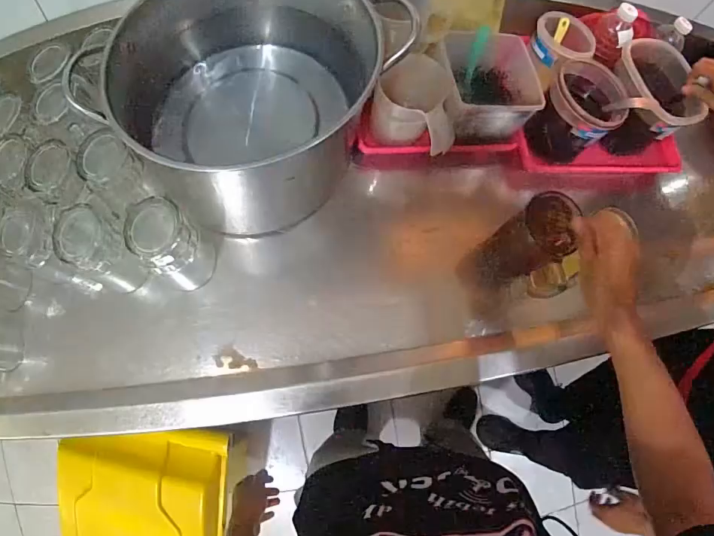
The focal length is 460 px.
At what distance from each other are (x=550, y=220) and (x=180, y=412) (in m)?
0.55

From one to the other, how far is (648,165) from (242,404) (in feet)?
2.66

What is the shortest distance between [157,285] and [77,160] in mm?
215

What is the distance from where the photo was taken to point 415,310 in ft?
3.39

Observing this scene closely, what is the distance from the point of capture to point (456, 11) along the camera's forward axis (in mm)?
632

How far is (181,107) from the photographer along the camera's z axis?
0.62 meters

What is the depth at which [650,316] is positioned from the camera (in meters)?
0.71

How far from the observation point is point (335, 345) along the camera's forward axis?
621mm

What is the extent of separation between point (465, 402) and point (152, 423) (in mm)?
1078

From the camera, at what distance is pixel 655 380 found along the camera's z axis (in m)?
0.39

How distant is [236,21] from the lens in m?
0.56

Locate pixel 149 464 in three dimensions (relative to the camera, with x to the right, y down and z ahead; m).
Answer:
(-0.426, 0.381, 0.798)

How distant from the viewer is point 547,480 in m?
1.31

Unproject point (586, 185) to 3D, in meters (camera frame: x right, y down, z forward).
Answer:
(0.396, -0.149, 0.727)

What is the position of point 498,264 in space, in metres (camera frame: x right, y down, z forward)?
(0.217, -0.006, 0.687)

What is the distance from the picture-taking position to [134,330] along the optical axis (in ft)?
2.01

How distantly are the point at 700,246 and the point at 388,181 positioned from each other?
24.97 inches
